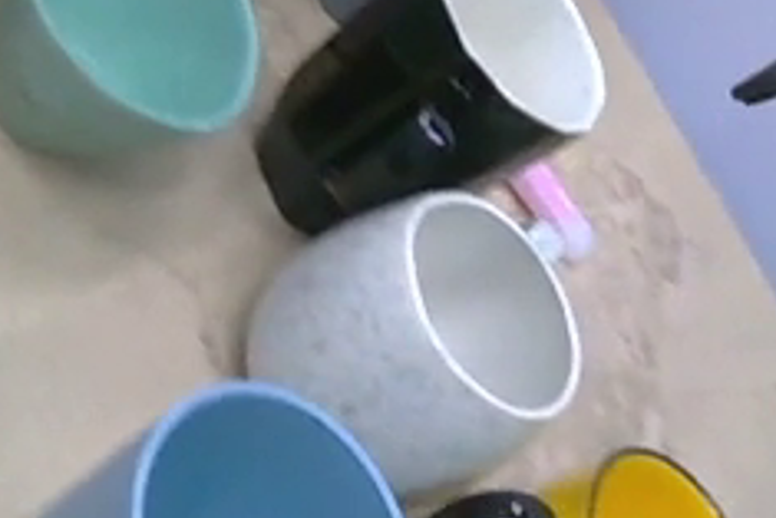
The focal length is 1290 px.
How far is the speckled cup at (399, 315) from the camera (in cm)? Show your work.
Actual span ≈ 8.8 cm
Edges: (324, 239), (524, 440)
Span in pixels = √((524 - 324)² + (440 - 239)²) = 284 px
Distance = focal length × actual span / span in pixels = 1290 × 8.8 / 284 = 40.0 cm
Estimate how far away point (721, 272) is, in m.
0.73
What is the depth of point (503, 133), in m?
0.42
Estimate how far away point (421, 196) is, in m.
0.41
